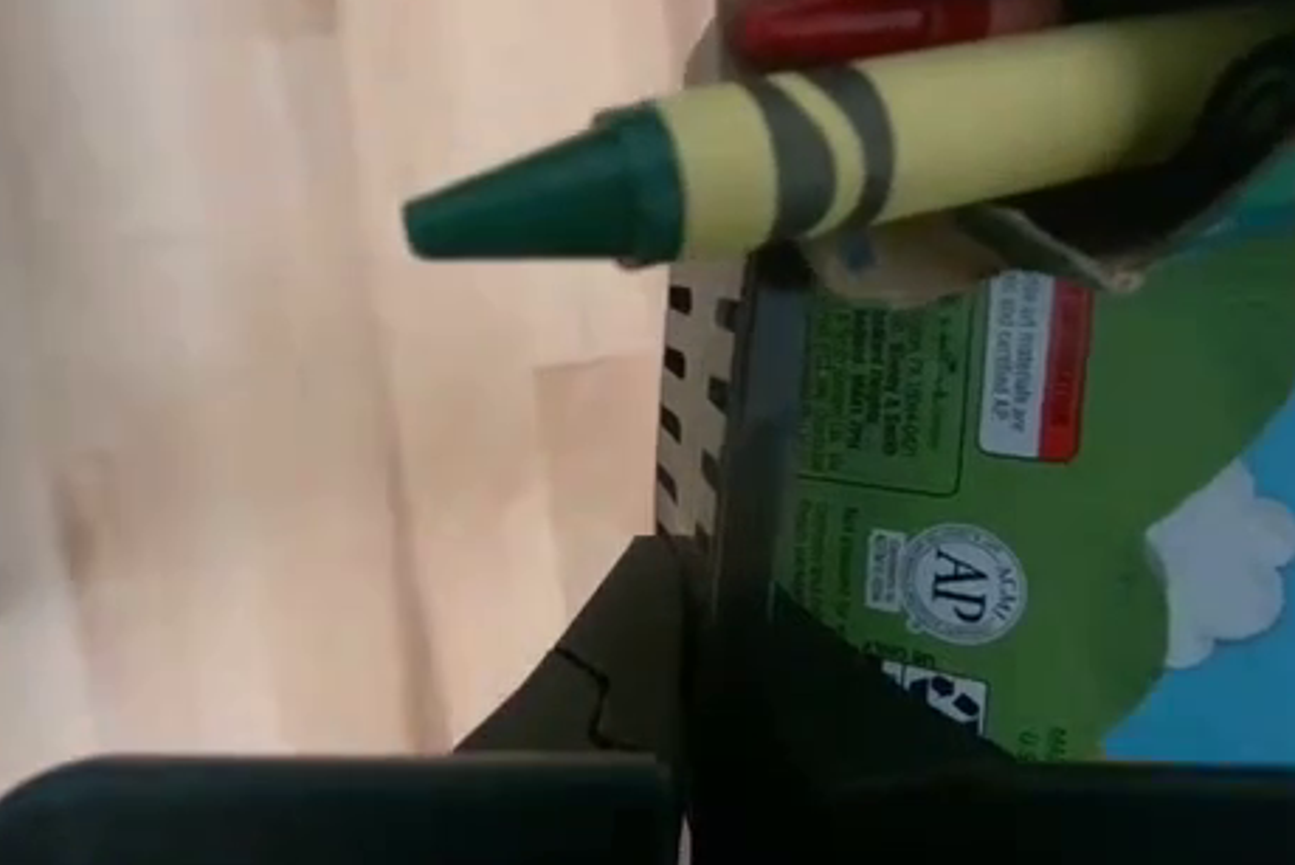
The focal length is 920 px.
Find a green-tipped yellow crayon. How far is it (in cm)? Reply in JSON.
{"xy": [795, 156], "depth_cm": 6.2}
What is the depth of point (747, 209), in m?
0.06
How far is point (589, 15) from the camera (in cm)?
30.5
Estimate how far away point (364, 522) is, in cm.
27.6
